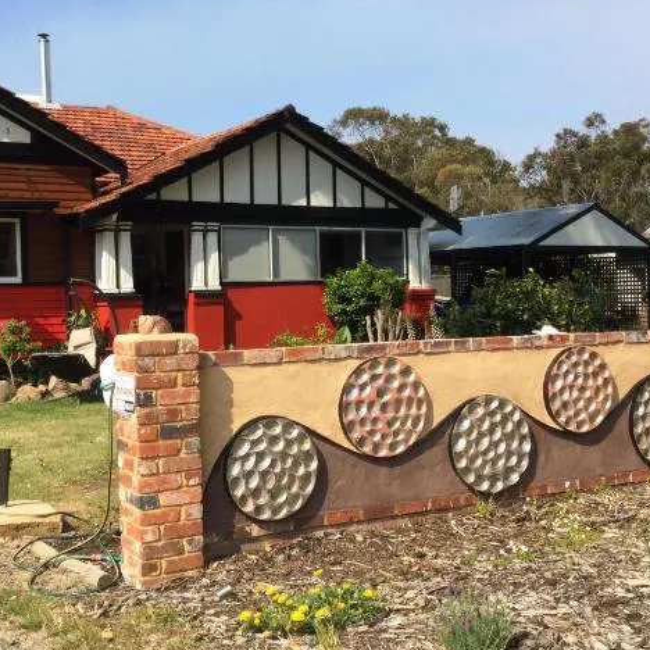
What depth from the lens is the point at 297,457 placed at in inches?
209

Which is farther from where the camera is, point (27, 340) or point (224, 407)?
point (27, 340)

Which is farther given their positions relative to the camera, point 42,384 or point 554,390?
point 42,384

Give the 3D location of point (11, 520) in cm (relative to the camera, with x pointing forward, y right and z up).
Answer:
(604, -200, -125)

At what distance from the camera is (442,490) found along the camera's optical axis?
5.86 meters

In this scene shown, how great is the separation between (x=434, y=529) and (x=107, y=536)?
1957 millimetres

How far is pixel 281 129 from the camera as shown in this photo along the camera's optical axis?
16185 mm

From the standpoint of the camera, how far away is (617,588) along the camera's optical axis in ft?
14.9

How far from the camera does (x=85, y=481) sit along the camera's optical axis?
7.81 m

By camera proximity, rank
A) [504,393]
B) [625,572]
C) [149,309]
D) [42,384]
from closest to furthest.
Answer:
[625,572] < [504,393] < [42,384] < [149,309]

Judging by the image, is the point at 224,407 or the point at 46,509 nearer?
the point at 224,407

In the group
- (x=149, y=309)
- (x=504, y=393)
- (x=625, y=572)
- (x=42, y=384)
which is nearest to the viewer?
(x=625, y=572)

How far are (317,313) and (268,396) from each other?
1146 centimetres

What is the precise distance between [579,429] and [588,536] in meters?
1.13

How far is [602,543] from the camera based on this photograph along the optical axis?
5315mm

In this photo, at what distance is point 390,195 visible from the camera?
1727 cm

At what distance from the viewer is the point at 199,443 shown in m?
4.91

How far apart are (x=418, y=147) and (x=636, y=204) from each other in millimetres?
12663

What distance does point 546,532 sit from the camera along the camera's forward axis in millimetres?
5572

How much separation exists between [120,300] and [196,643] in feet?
36.6

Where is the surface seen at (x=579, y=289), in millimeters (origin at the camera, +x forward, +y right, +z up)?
(16235, 4307, 600)

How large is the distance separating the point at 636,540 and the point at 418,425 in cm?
137

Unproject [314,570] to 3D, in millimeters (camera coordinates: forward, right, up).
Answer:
(4909, -54, -1261)
